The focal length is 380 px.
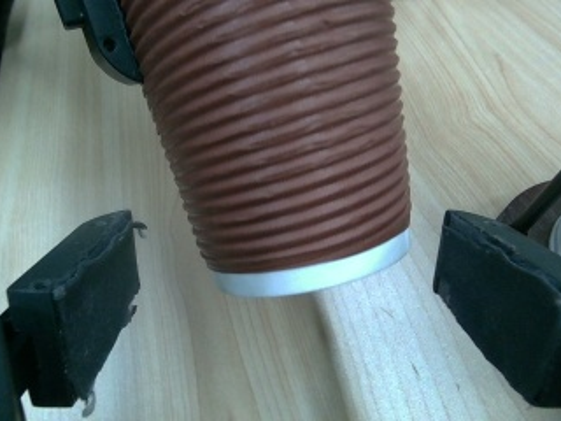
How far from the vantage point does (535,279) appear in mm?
68

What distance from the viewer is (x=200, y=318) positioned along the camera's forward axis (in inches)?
7.02

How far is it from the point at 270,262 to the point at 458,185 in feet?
0.522

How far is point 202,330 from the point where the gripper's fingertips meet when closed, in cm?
8.8

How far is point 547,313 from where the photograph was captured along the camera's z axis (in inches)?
2.56

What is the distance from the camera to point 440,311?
0.584 ft

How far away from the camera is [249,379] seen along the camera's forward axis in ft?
0.538

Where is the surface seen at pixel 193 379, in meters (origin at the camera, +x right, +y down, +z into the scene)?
(-0.038, 0.074, 0.164)

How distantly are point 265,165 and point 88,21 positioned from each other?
0.063 meters

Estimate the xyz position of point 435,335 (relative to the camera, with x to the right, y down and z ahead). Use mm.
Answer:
(68, 55, 172)

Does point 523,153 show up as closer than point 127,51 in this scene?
No

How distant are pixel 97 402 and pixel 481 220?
0.165 metres

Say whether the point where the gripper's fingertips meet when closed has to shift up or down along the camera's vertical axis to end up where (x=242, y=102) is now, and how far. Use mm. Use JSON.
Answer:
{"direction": "up", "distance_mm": 30}

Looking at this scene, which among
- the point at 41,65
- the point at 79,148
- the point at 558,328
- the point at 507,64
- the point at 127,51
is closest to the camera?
the point at 558,328

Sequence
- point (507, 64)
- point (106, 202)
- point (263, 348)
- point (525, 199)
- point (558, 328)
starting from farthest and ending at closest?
point (507, 64), point (106, 202), point (525, 199), point (263, 348), point (558, 328)

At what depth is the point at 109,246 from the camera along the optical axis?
75 mm

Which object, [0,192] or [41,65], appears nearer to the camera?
[0,192]

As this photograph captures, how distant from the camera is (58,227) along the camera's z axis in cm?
20.8

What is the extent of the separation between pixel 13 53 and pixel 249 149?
32.0cm

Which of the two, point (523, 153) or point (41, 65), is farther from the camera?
point (41, 65)

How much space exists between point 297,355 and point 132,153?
0.156m

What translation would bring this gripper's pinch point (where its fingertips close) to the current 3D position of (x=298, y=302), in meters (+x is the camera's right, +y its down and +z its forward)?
(0.007, 0.037, 0.069)

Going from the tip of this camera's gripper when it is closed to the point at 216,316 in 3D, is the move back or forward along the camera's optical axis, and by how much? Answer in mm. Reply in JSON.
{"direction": "forward", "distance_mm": 66}

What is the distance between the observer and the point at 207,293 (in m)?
0.185

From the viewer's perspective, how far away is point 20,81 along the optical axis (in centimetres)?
27.7

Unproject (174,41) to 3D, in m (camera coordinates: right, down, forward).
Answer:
(-0.024, -0.038, 0.084)

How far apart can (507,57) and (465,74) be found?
35 millimetres
